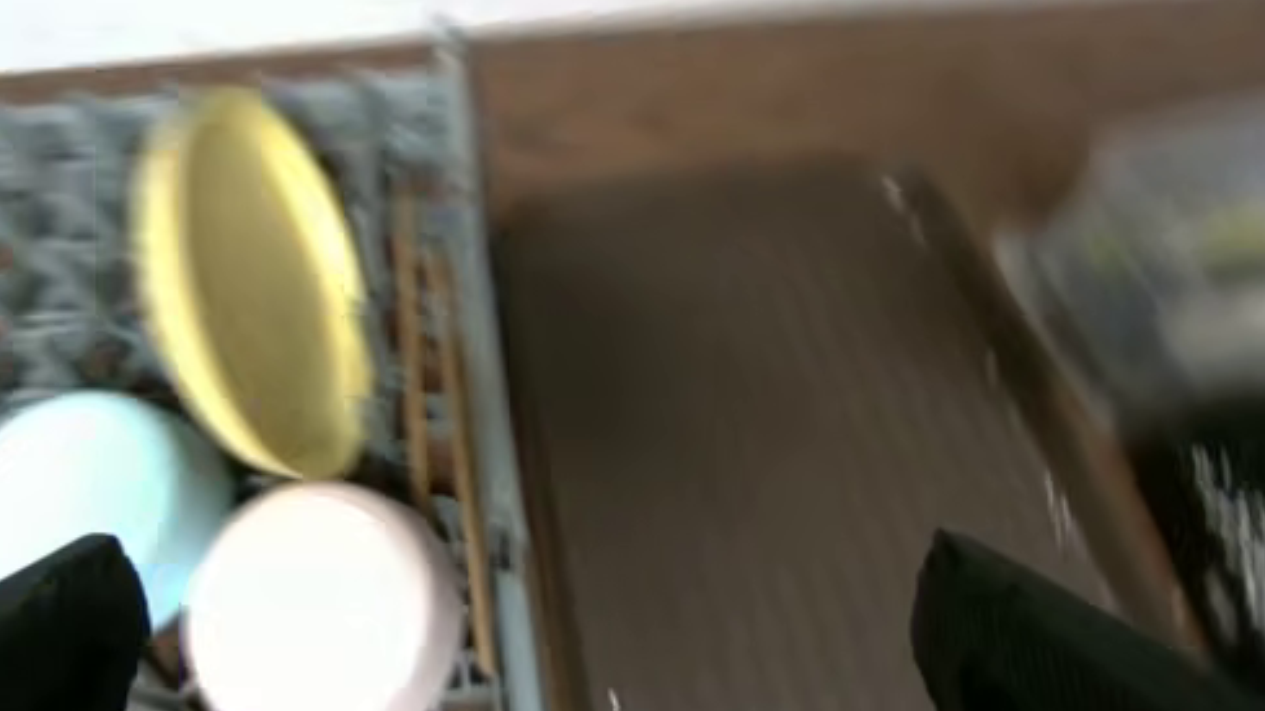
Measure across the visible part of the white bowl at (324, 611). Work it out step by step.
Physical span ≈ 11.1 cm
Edges: (184, 616), (461, 616)
Span in the image = 461 - 184 = 277 px
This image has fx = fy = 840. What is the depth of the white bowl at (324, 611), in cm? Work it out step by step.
Distance = focal length * physical span / span in the image = 840 * 11.1 / 277 = 33.7 cm
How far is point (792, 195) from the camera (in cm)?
55.0
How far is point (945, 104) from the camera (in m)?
0.593
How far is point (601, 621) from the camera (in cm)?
41.4
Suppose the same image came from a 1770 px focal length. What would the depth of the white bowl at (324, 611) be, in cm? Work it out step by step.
Distance = focal length * physical span / span in the image = 1770 * 11.1 / 277 = 70.9 cm
